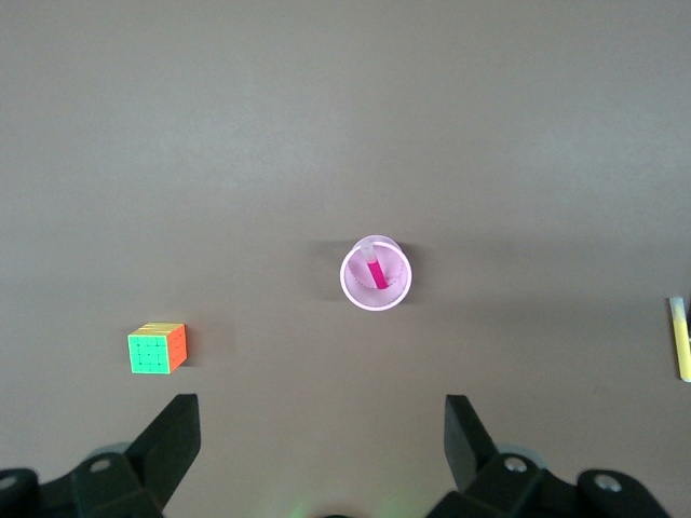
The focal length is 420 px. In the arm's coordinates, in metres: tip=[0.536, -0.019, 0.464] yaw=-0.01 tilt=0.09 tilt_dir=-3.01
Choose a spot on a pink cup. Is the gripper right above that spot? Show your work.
Pink cup: at (361, 290)
Where the gripper would land: (370, 273)
Offset right in the picture ≈ -0.013 m
Offset up in the picture ≈ -0.019 m
Picture right, in the arm's axes = (cos(yaw), sin(yaw)) = (cos(-0.01), sin(-0.01)) = (1.000, -0.010)
Picture up, in the arm's axes = (-sin(yaw), cos(yaw)) = (0.010, 1.000)
Move = offset right × picture right + offset up × picture up = -0.013 × (1.000, -0.010) + (-0.019) × (0.010, 1.000) = (-0.013, -0.019) m
New position = tip + move = (0.536, -0.019) + (-0.013, -0.019) = (0.523, -0.038) m
Length of the move = √((-0.013)² + (-0.019)²) = 0.023 m
Lined up (within 0.02 m)? 0.023 ≥ 0.02, so no
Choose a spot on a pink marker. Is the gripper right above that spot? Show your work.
Pink marker: at (368, 248)
Where the gripper would land: (370, 273)
Offset right in the picture ≈ 0.003 m
Offset up in the picture ≈ 0.045 m
Picture right, in the arm's axes = (cos(yaw), sin(yaw)) = (cos(-0.01), sin(-0.01)) = (1.000, -0.010)
Picture up, in the arm's axes = (-sin(yaw), cos(yaw)) = (0.010, 1.000)
Move = offset right × picture right + offset up × picture up = 0.003 × (1.000, -0.010) + 0.045 × (0.010, 1.000) = (0.003, 0.045) m
New position = tip + move = (0.536, -0.019) + (0.003, 0.045) = (0.539, 0.026) m
Length of the move = √(0.003² + 0.045²) = 0.045 m
Lined up (within 0.02 m)? 0.045 ≥ 0.02, so no
